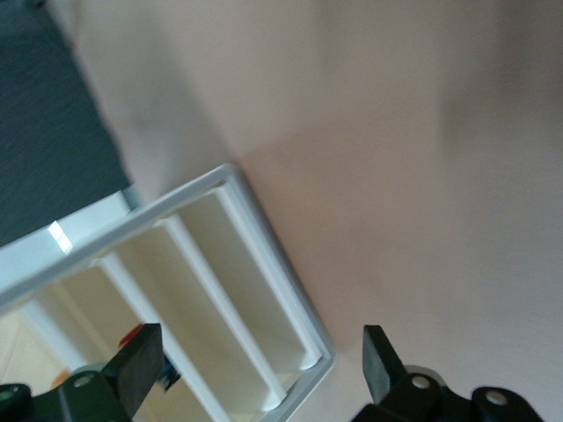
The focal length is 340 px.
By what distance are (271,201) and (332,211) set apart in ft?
0.287

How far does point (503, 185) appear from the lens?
0.586 ft

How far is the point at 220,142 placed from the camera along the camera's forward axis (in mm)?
371

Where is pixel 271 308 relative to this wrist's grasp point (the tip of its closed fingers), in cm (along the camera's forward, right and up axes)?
(26.1, -0.6, -5.4)

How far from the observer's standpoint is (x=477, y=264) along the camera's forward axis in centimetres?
21.5

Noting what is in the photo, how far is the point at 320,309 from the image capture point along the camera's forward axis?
0.403 meters

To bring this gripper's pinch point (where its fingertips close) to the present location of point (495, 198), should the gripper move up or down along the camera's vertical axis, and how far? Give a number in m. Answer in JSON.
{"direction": "up", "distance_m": 0.071}

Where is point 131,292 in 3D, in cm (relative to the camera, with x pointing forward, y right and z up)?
(30.9, -13.9, -7.1)

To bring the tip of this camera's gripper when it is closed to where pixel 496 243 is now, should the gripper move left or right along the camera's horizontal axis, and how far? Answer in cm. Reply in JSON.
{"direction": "right", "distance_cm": 13.5}

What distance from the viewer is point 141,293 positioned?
1.036 feet

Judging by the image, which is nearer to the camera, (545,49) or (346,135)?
(545,49)

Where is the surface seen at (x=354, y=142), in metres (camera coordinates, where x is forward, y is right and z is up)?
(0.236, 0.049, 0.050)

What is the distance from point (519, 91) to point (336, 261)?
0.687 feet

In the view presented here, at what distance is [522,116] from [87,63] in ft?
2.011

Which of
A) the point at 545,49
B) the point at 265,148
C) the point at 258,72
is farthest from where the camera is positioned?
the point at 265,148

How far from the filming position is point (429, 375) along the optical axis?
106 mm

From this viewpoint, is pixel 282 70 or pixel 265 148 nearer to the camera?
pixel 282 70

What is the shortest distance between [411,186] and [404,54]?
8.1 centimetres

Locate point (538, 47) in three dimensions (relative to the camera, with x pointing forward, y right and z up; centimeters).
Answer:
(14.1, 10.6, 6.9)

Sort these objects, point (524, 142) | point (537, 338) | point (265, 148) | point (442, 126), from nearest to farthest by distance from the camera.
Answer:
point (524, 142), point (442, 126), point (537, 338), point (265, 148)

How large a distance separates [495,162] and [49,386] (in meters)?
0.411

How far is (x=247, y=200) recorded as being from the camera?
381mm

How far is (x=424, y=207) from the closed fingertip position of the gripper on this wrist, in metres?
0.135

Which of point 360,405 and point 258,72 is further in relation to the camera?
point 360,405

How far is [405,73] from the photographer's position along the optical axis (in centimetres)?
18.6

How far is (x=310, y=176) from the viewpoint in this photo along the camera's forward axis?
0.953 ft

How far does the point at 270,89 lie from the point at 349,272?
0.178 meters
